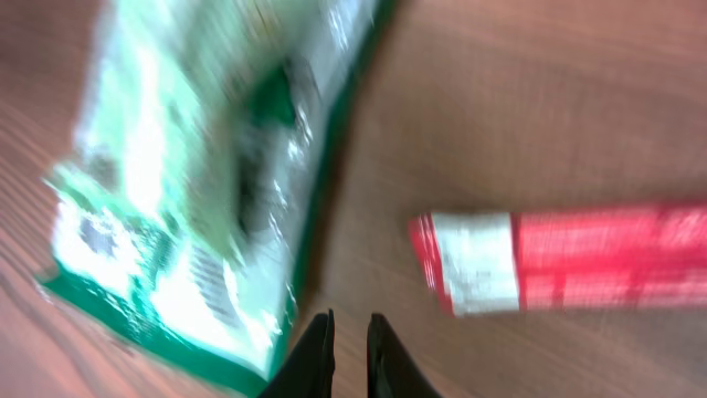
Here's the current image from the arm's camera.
Along the gripper's forward direction, how far do the fingertips have left to the teal packet near 202,311? 5.4 centimetres
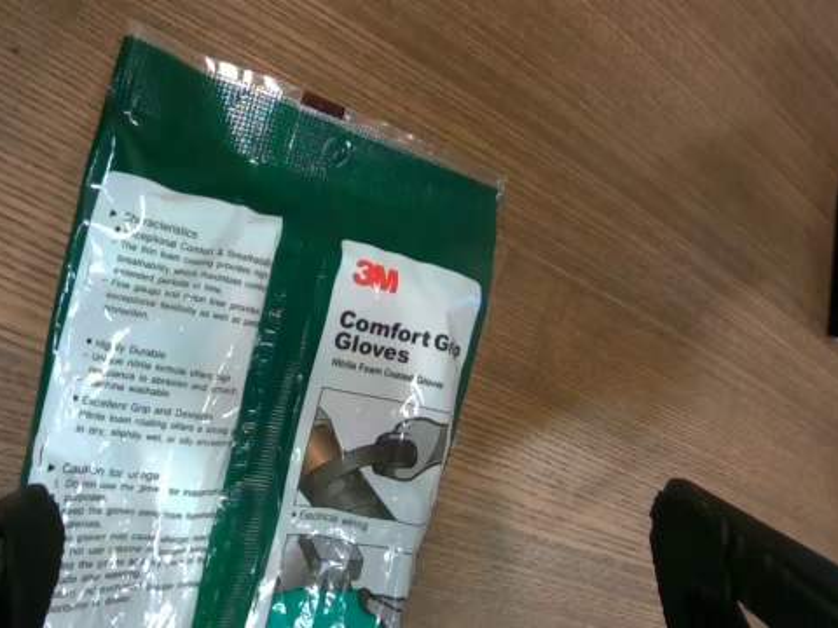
Along the gripper's forward direction, how far do the fingertips have left to the teal packet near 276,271? 9.0 centimetres
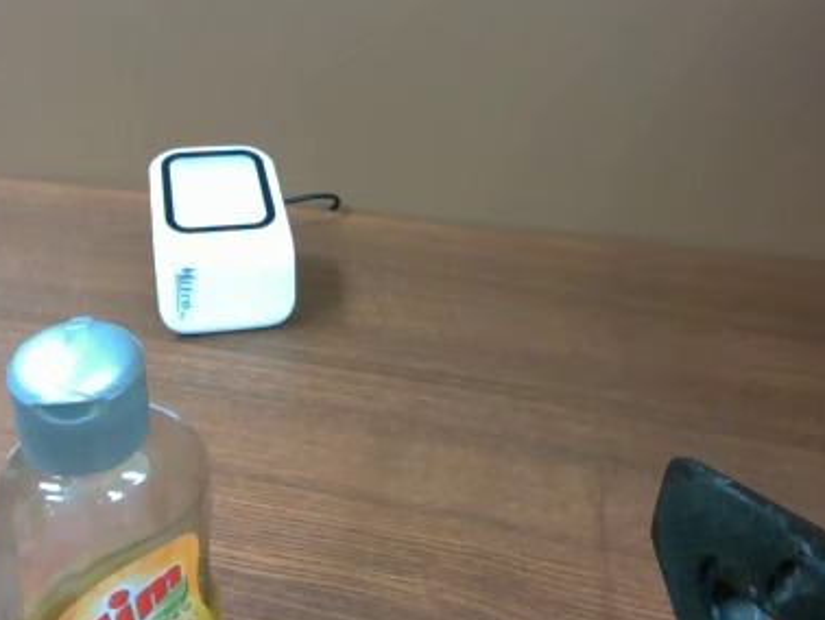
Along the gripper's forward direction, how far do the fingertips have left to the white barcode scanner? 35.0 centimetres
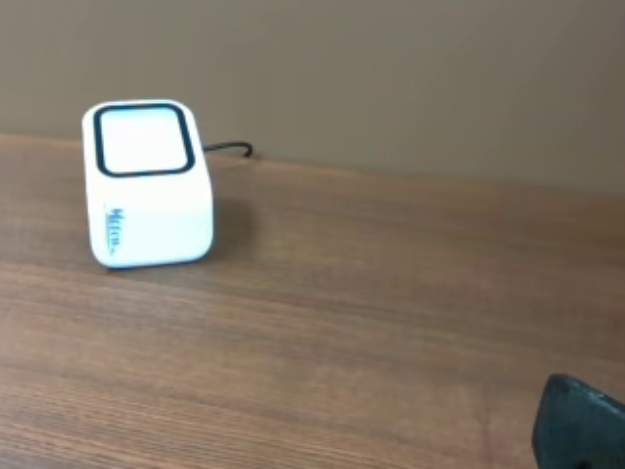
Along the gripper's forward direction, how far do the fingertips have left to the white barcode scanner? 34.9 centimetres
